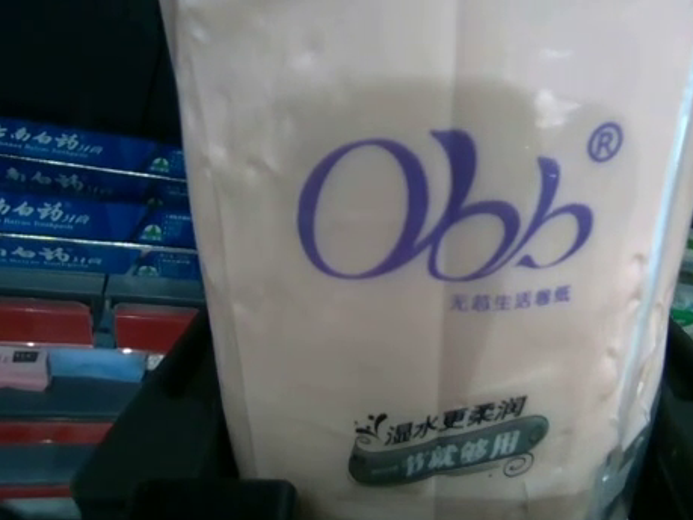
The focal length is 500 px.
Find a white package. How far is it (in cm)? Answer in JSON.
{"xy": [446, 141], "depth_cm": 5.7}
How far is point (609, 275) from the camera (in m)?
0.067
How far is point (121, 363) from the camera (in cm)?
68.8
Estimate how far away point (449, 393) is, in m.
0.071
